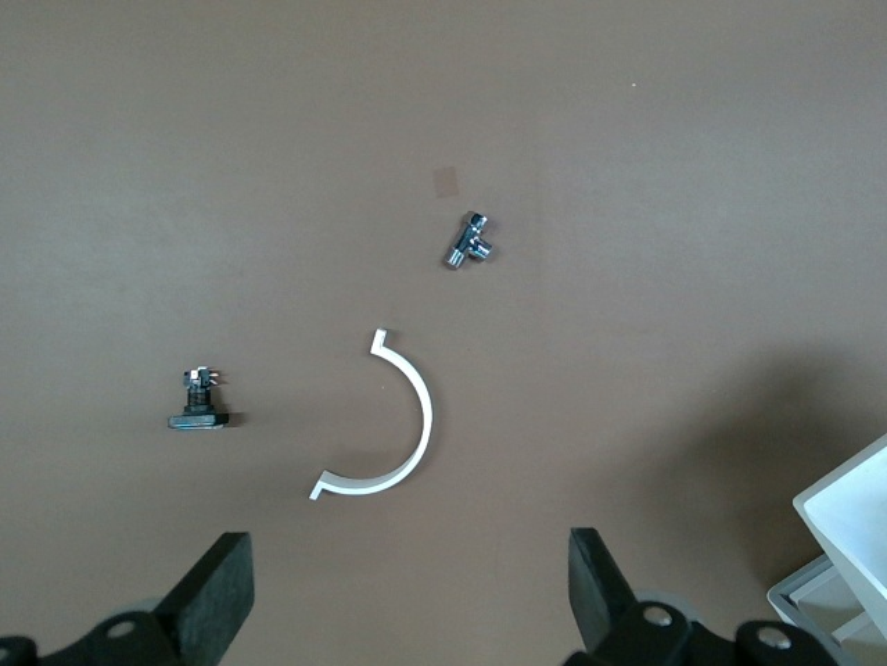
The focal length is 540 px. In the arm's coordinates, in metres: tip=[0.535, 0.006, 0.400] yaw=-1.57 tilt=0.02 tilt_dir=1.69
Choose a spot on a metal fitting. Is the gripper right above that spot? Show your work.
Metal fitting: at (469, 243)
Going straight down, the gripper lands at: (448, 362)
Error right in the image ≈ 0.024 m
Error up in the image ≈ 0.123 m
Image right, in the arm's axes = (cos(yaw), sin(yaw)) = (cos(-1.57), sin(-1.57)) = (0.001, -1.000)
Image up, in the arm's axes = (-sin(yaw), cos(yaw)) = (1.000, 0.001)
Move = error right × image right + error up × image up = 0.024 × (0.001, -1.000) + 0.123 × (1.000, 0.001) = (0.123, -0.024) m
Goal = tip + move = (0.535, 0.006) + (0.123, -0.024) = (0.658, -0.018) m
Length of the move = √(0.123² + (-0.024)²) = 0.125 m
Lined up (within 0.02 m)? 0.125 ≥ 0.02, so no
